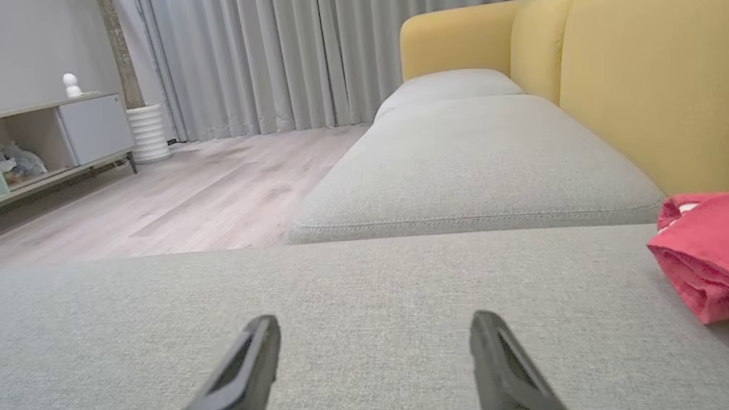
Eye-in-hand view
Can you tell how far the spot at column 31, row 373 is from the camera, in centimeters? Tell me briefly.
=> Depth: 31.0 centimeters.
Which object lies further away from the lens, the spot at column 418, row 116 or the spot at column 539, row 346? Answer in a sentence.
=> The spot at column 418, row 116 is farther.
How much farther from the viewer is the spot at column 411, row 193 than the spot at column 119, row 311, in centimeters? Tell me briefly.
=> Estimated 31.7 centimeters.
What's the distance to the spot at column 151, row 37 from the camera position, in centimeters? Tell me briefly.
=> Roughly 388.8 centimeters from the viewpoint.
What is the distance between the camera and the spot at column 367, row 22, in centimeters? Answer in a sentence.
=> The camera is 360.6 centimeters from the spot at column 367, row 22.
